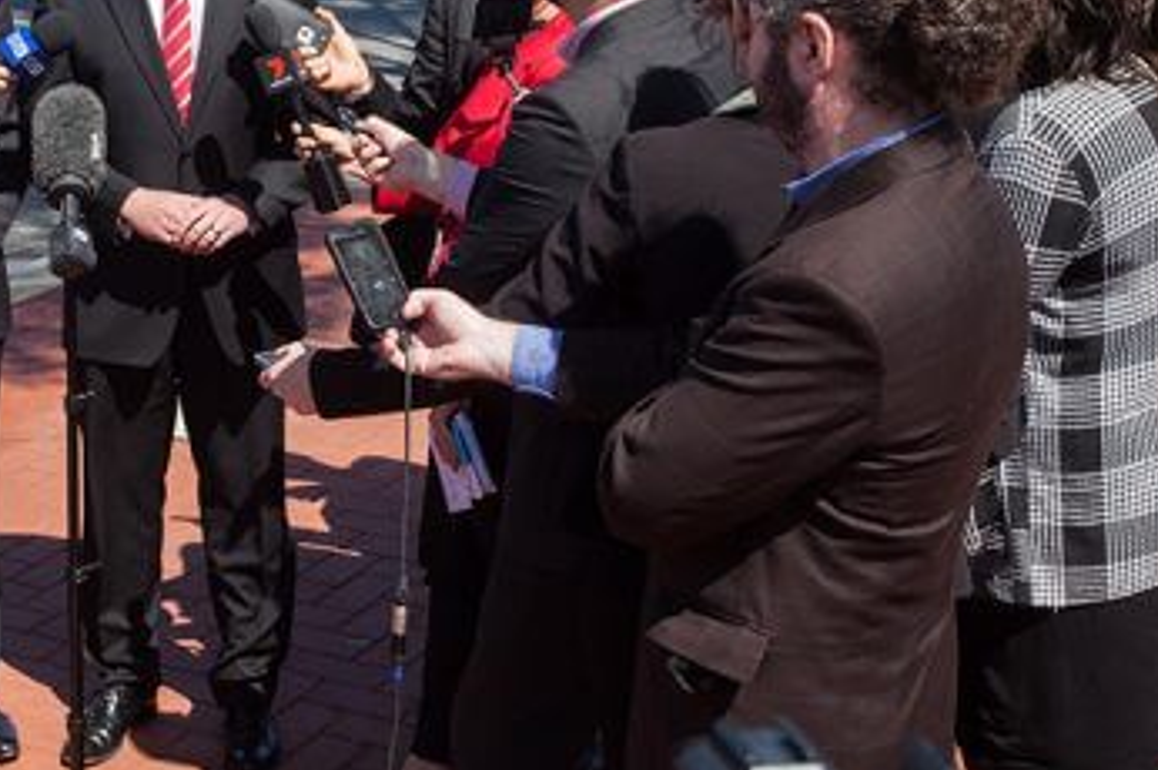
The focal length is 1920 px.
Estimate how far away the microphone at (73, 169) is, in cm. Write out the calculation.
Opposite edges: (66, 82), (73, 279)
Physical size across the view ≈ 38.8 cm
Apparent size = sqrt((73 - 66)^2 + (279 - 82)^2) = 197 px
Depth = focal length * physical size / apparent size = 1920 * 38.8 / 197 = 378.2 cm
